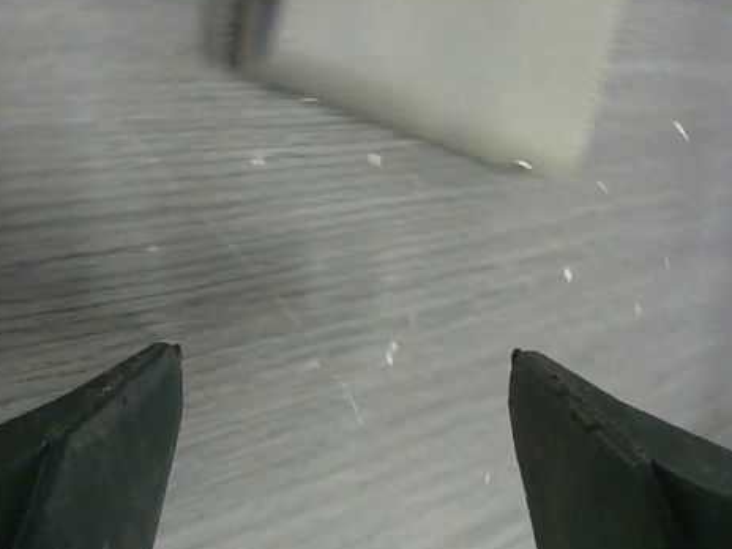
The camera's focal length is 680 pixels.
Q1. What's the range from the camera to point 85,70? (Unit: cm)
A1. approx. 13.9 cm

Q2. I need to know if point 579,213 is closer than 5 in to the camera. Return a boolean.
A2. false

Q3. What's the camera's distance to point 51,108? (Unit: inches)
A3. approx. 5.4 in

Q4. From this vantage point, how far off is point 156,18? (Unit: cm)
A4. approx. 14.5 cm

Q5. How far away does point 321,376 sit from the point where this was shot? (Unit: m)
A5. approx. 0.190 m

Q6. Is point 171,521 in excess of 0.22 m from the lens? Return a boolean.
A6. false

